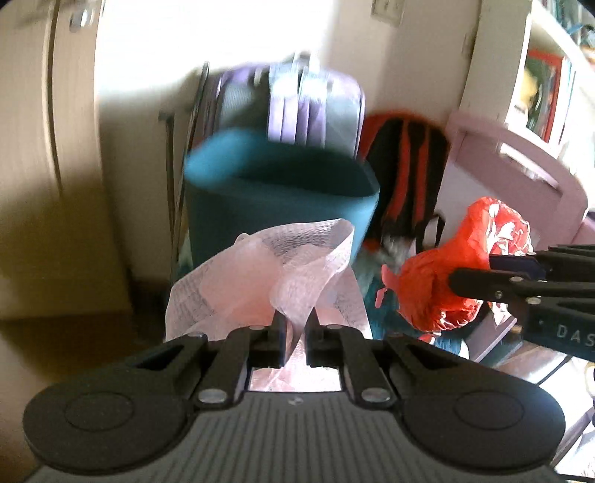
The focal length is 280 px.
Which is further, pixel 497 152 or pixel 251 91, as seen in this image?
pixel 497 152

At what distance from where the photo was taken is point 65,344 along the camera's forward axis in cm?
67.0

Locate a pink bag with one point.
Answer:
(268, 282)

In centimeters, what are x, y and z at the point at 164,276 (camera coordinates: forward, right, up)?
(90.1, -46.0, -10.0)

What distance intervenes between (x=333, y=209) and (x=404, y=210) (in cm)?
51.3

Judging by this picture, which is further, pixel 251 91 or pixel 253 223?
pixel 251 91

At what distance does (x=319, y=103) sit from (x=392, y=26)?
380 millimetres

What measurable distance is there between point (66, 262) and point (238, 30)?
813mm

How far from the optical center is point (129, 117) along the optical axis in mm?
575

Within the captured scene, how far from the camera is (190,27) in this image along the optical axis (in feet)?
1.542

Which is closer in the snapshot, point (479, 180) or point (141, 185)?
point (479, 180)

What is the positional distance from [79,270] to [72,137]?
423 millimetres

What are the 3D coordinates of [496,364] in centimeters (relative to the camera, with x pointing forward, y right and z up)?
(81.0, 79.0, -45.6)

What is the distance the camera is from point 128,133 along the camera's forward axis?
598 millimetres

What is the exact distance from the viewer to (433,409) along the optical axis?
0.166 feet

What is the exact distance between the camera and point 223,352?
0.077m

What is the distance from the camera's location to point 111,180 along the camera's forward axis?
0.661 meters

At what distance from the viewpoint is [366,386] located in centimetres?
6.1
